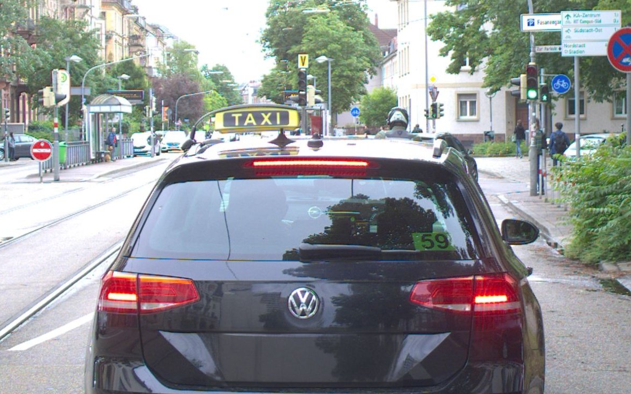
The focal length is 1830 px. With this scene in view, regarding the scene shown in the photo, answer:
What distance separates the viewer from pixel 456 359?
20.9 ft

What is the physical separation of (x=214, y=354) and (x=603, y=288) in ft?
42.7

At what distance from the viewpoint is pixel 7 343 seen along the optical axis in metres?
13.3

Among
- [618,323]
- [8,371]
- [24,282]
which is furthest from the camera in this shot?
[24,282]

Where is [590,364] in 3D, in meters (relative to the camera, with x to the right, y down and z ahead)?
(1.86, 1.13, 12.38)

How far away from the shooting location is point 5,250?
77.7 feet

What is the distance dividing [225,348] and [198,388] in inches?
7.8

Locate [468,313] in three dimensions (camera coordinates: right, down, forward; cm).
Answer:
(54, 41, 643)

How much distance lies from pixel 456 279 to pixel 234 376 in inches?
33.3

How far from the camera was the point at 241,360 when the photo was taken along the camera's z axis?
6.36 m

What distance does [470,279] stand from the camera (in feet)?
20.9

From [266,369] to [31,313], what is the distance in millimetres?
9267

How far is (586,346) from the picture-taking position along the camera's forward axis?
1349 cm

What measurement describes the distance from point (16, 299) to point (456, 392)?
10.8 m

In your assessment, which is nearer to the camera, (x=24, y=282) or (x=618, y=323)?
(x=618, y=323)

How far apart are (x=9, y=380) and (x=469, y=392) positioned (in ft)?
17.9

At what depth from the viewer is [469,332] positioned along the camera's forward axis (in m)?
6.32

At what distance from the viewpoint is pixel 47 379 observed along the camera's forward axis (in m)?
11.2

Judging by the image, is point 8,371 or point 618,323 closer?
point 8,371

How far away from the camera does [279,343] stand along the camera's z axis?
638 centimetres

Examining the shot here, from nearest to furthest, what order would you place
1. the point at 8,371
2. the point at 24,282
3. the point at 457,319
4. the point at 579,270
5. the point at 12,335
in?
the point at 457,319, the point at 8,371, the point at 12,335, the point at 24,282, the point at 579,270

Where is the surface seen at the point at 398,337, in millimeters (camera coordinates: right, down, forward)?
(288, 484, 6328)

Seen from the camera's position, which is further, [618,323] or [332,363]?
[618,323]
